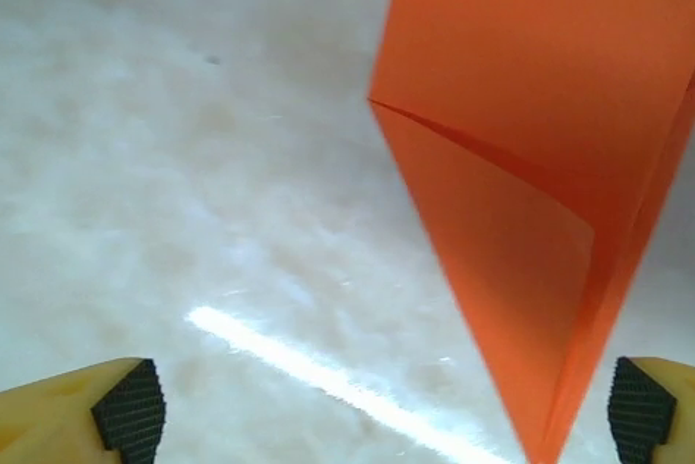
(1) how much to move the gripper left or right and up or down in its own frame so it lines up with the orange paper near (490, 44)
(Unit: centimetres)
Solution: 3.3 cm right, then 2.9 cm up.
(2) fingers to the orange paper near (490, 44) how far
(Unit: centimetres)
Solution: Approximately 11.9 cm.
